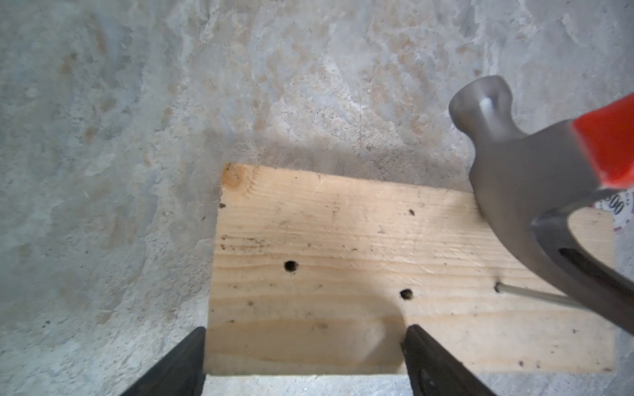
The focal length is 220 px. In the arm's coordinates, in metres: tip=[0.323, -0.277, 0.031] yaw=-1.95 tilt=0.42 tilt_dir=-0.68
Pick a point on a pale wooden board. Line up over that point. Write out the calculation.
Pale wooden board: pixel (342, 240)
Where the gripper would land: (307, 332)
Gap right in the image ~ 0.015 m
Gap up in the image ~ 0.037 m
Image right, in the arm's axes = (cos(yaw), sin(yaw)) = (cos(-1.95), sin(-1.95)) = (-0.370, -0.929)
Image up, in the arm's axes = (-sin(yaw), cos(yaw)) = (0.929, -0.370)
Move = gap right * image right + gap up * image up = 0.015 * (-0.370, -0.929) + 0.037 * (0.929, -0.370) = (0.029, -0.028) m
New position = tip + move = (0.323, -0.277) + (0.029, -0.028) = (0.352, -0.305) m
Length of the move = sqrt(0.029**2 + (-0.028)**2) = 0.040 m
Lined up before moving (within 0.02 m)? 0.040 >= 0.02, so no
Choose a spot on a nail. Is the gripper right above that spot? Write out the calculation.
Nail: pixel (535, 295)
Where the gripper would land: (307, 332)
Gap right in the image ~ 0.105 m
Gap up in the image ~ 0.012 m
Image right, in the arm's axes = (cos(yaw), sin(yaw)) = (cos(-1.95), sin(-1.95)) = (-0.370, -0.929)
Image up, in the arm's axes = (-sin(yaw), cos(yaw)) = (0.929, -0.370)
Move = gap right * image right + gap up * image up = 0.105 * (-0.370, -0.929) + 0.012 * (0.929, -0.370) = (-0.028, -0.102) m
New position = tip + move = (0.323, -0.277) + (-0.028, -0.102) = (0.295, -0.379) m
Length of the move = sqrt((-0.028)**2 + (-0.102)**2) = 0.106 m
Lined up (within 0.02 m)? 0.106 >= 0.02, so no
